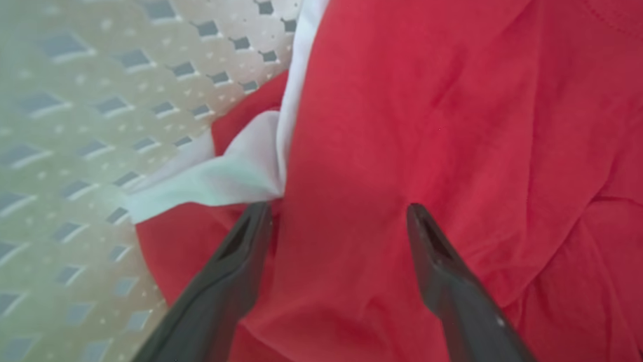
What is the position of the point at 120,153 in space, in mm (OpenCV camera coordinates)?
(-61, -8, 107)

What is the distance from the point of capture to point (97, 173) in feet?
0.339

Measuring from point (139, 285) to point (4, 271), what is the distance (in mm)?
46

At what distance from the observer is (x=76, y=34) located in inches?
2.89

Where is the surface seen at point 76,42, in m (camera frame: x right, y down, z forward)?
(-0.052, -0.029, 0.075)

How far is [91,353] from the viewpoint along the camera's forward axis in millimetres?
107

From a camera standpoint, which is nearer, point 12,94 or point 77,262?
point 12,94

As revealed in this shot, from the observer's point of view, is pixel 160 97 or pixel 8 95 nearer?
pixel 8 95

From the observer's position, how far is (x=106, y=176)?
0.107 m

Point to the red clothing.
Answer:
(481,108)

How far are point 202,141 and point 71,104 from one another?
5.1cm

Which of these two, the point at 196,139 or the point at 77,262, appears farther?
the point at 196,139

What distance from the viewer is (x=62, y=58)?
0.244 ft

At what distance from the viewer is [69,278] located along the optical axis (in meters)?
0.105

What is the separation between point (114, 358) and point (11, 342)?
0.032 meters

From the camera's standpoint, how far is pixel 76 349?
104 millimetres

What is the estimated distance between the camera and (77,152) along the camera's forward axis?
0.093 metres
